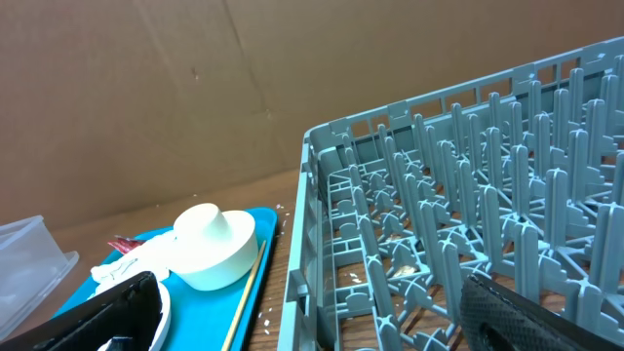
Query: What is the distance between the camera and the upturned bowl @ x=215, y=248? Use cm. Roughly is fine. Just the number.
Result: 37
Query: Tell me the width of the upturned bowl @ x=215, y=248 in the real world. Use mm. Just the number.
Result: 105
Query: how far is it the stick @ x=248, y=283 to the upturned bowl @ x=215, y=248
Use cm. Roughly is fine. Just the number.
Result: 6
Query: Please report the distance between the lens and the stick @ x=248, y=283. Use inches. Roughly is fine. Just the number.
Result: 15
